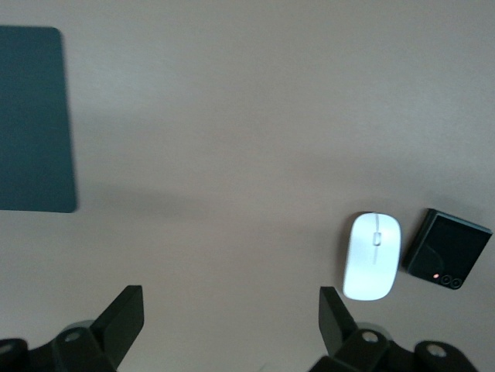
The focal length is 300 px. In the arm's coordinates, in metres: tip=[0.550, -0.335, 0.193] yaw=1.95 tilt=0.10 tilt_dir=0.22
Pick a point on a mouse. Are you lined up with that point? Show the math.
Mouse: at (373, 252)
Spot straight below the gripper: (243, 210)
Error right in the image ~ 0.148 m
Error up in the image ~ -0.044 m
Image right, in the arm's axes = (cos(yaw), sin(yaw)) = (cos(1.95), sin(1.95)) = (-0.370, 0.929)
Image up, in the arm's axes = (-sin(yaw), cos(yaw)) = (-0.929, -0.370)
Move = error right * image right + error up * image up = 0.148 * (-0.370, 0.929) + (-0.044) * (-0.929, -0.370) = (-0.014, 0.154) m
Goal = tip + move = (0.550, -0.335) + (-0.014, 0.154) = (0.536, -0.181) m
Distance to move = sqrt((-0.014)**2 + 0.154**2) = 0.155 m
Lined up (within 0.02 m)? 0.155 >= 0.02, so no
